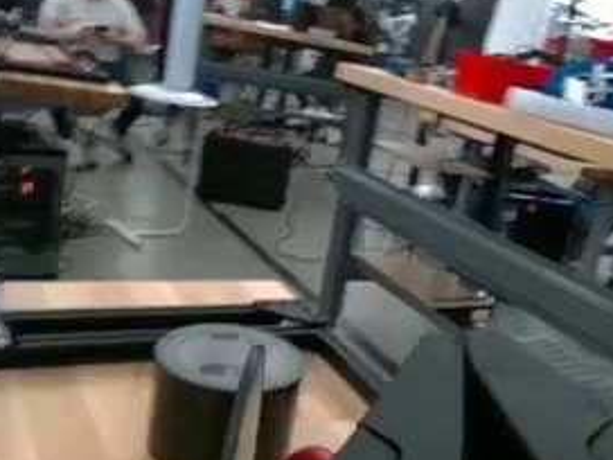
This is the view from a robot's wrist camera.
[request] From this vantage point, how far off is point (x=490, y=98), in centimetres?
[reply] Estimated at 163 centimetres.
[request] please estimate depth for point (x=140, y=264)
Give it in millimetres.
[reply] Approximately 3033 millimetres.
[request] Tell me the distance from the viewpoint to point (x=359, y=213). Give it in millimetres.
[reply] Its depth is about 2117 millimetres.
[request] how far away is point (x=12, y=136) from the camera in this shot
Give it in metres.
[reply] 2.51 metres or so.
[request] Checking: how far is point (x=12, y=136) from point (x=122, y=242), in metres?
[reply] Close to 0.84 metres.
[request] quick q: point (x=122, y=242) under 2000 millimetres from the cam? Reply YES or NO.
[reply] NO
